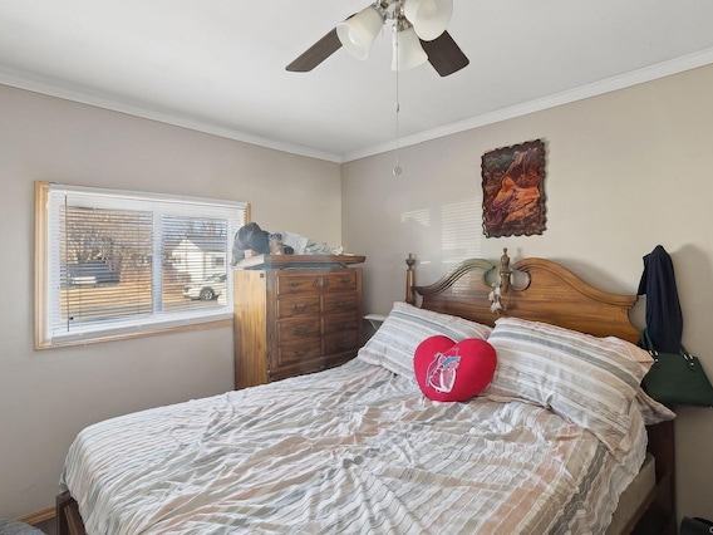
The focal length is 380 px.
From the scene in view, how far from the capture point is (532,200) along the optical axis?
96.2 inches

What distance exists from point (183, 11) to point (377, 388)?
1.98 m

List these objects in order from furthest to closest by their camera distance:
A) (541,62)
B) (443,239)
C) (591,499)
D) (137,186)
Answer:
(443,239) → (137,186) → (541,62) → (591,499)

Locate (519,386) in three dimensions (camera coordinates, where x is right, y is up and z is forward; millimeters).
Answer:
(779, -569, 1826)

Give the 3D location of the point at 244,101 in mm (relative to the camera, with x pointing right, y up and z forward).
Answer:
(-710, 1050, 2377)

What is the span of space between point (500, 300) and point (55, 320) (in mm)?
2702

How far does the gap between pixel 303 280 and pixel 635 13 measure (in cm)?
220

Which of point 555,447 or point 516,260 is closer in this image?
point 555,447

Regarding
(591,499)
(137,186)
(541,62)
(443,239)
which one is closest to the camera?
(591,499)

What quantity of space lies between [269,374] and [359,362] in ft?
1.98

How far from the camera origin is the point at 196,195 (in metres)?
2.71

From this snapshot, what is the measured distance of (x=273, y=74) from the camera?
2040mm

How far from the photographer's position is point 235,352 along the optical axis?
9.50ft

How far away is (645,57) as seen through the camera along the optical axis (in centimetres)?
191

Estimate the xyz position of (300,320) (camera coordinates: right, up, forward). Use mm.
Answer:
(-395, -378, 2670)

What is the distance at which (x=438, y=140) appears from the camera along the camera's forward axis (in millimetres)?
2917

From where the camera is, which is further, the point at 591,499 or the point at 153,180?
the point at 153,180

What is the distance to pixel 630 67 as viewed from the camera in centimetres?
201

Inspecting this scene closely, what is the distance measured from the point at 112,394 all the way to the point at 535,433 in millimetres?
2386

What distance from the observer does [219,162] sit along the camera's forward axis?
9.28 feet

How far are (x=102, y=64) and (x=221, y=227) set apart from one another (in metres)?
1.25

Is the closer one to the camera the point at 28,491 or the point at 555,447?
the point at 555,447

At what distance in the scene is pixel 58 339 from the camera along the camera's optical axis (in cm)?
215
